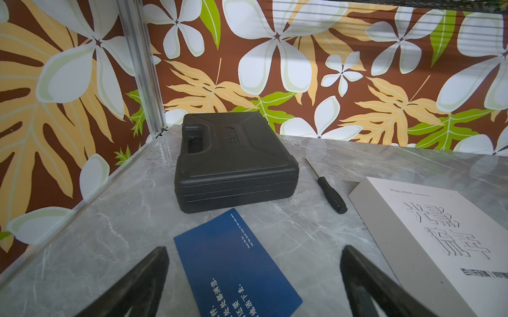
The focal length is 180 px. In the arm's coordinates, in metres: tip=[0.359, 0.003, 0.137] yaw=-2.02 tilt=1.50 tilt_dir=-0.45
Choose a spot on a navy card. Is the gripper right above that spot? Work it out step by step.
Navy card: pixel (233, 263)
Going straight down, the gripper lands: below the image
Offset right in the image ≈ -0.014 m
Offset up in the image ≈ 0.066 m
Image right, in the arm's axes = (cos(yaw), sin(yaw)) = (cos(-2.02), sin(-2.02)) = (-0.434, -0.901)
Image up, in the arm's axes = (-sin(yaw), cos(yaw)) = (0.901, -0.434)
Move = offset right · image right + offset up · image up = -0.014 · (-0.434, -0.901) + 0.066 · (0.901, -0.434) = (0.066, -0.016) m
New position = tip + move = (0.359, 0.003) + (0.066, -0.016) = (0.425, -0.013) m
Length of the move = √(0.066² + (-0.016)²) = 0.068 m
Lined up (within 0.02 m)? 0.068 ≥ 0.02, so no
